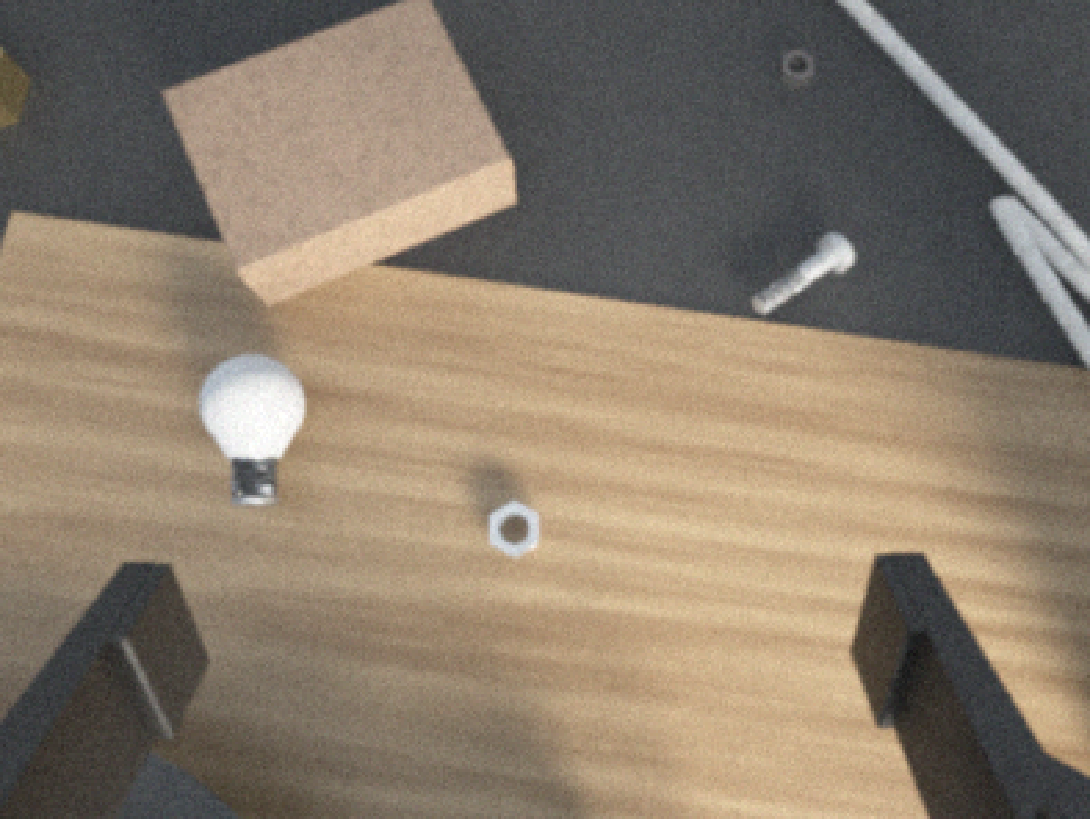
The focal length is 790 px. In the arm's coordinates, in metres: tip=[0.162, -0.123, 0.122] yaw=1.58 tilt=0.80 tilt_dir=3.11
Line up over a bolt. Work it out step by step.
Bolt: pixel (809, 272)
Going straight down, the gripper lands at: (538, 607)
Offset right in the image ≈ 0.078 m
Offset up in the image ≈ 0.093 m
Image right, in the arm's axes = (cos(yaw), sin(yaw)) = (cos(1.58), sin(1.58)) = (-0.009, 1.000)
Image up, in the arm's axes = (-sin(yaw), cos(yaw)) = (-1.000, -0.009)
Move = offset right × image right + offset up × image up = 0.078 × (-0.009, 1.000) + 0.093 × (-1.000, -0.009) = (-0.094, 0.077) m
New position = tip + move = (0.162, -0.123) + (-0.094, 0.077) = (0.068, -0.046) m
Length of the move = √((-0.094)² + 0.077²) = 0.122 m
Already lined up (within 0.02 m)? 0.122 ≥ 0.02, so no
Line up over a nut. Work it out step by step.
Nut: pixel (507, 513)
Going straight down, the gripper lands at: (538, 607)
Offset right in the image ≈ -0.009 m
Offset up in the image ≈ 0.024 m
Image right, in the arm's axes = (cos(yaw), sin(yaw)) = (cos(1.58), sin(1.58)) = (-0.009, 1.000)
Image up, in the arm's axes = (-sin(yaw), cos(yaw)) = (-1.000, -0.009)
Move = offset right × image right + offset up × image up = -0.009 × (-0.009, 1.000) + 0.024 × (-1.000, -0.009) = (-0.024, -0.009) m
New position = tip + move = (0.162, -0.123) + (-0.024, -0.009) = (0.138, -0.132) m
Length of the move = √((-0.024)² + (-0.009)²) = 0.026 m
Already lined up (within 0.02 m)? 0.026 ≥ 0.02, so no
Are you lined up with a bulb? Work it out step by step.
Bulb: pixel (253, 421)
Going straight down, the gripper lands at: (538, 607)
Offset right in the image ≈ -0.072 m
Offset up in the image ≈ 0.047 m
Image right, in the arm's axes = (cos(yaw), sin(yaw)) = (cos(1.58), sin(1.58)) = (-0.009, 1.000)
Image up, in the arm's axes = (-sin(yaw), cos(yaw)) = (-1.000, -0.009)
Move = offset right × image right + offset up × image up = -0.072 × (-0.009, 1.000) + 0.047 × (-1.000, -0.009) = (-0.046, -0.072) m
New position = tip + move = (0.162, -0.123) + (-0.046, -0.072) = (0.116, -0.195) m
Length of the move = √((-0.046)² + (-0.072)²) = 0.085 m
Lined up (within 0.02 m)? 0.085 ≥ 0.02, so no
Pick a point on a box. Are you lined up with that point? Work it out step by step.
Box: pixel (341, 148)
Going straight down, the gripper lands at: (538, 607)
Offset right in the image ≈ -0.053 m
Offset up in the image ≈ 0.121 m
Image right, in the arm's axes = (cos(yaw), sin(yaw)) = (cos(1.58), sin(1.58)) = (-0.009, 1.000)
Image up, in the arm's axes = (-sin(yaw), cos(yaw)) = (-1.000, -0.009)
Move = offset right × image right + offset up × image up = -0.053 × (-0.009, 1.000) + 0.121 × (-1.000, -0.009) = (-0.121, -0.054) m
New position = tip + move = (0.162, -0.123) + (-0.121, -0.054) = (0.041, -0.177) m
Length of the move = √((-0.121)² + (-0.054)²) = 0.133 m
Lined up (within 0.02 m)? 0.133 ≥ 0.02, so no
